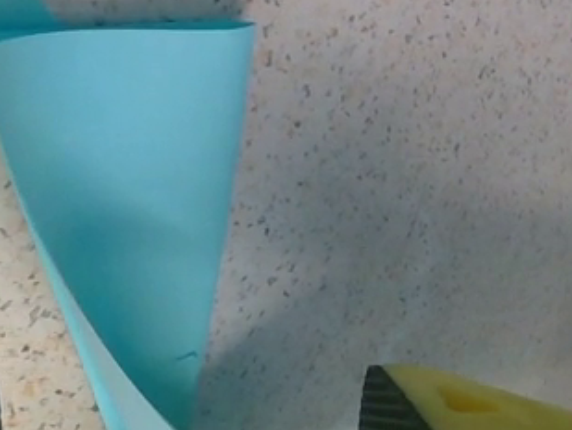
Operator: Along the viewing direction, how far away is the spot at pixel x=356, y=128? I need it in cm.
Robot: about 25.0cm
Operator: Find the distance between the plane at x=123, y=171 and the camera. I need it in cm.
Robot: about 17.4cm
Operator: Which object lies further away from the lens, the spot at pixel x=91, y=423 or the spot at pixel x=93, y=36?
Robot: the spot at pixel x=91, y=423
